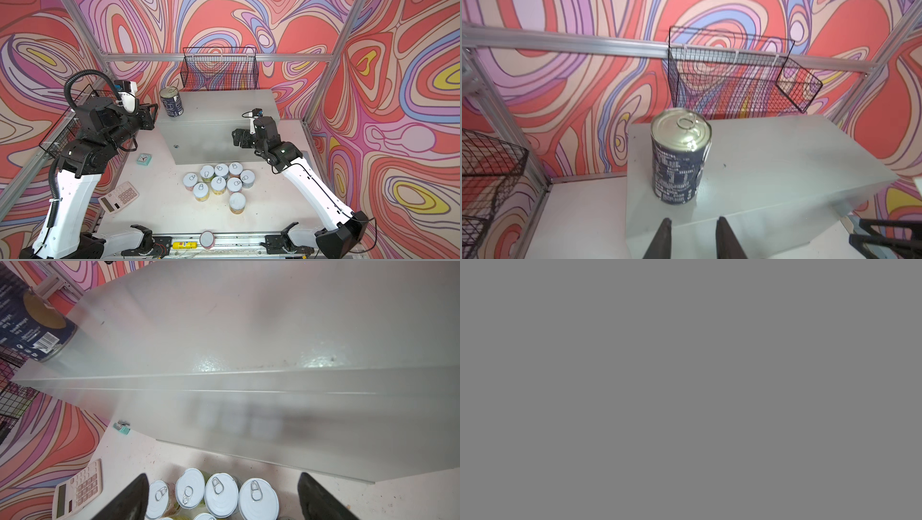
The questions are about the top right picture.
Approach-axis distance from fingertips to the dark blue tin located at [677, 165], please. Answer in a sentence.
Moving straight along its axis, the tool tip reaches the level of the dark blue tin located at [677, 165] after 4 inches.
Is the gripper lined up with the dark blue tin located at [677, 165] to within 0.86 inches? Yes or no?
No
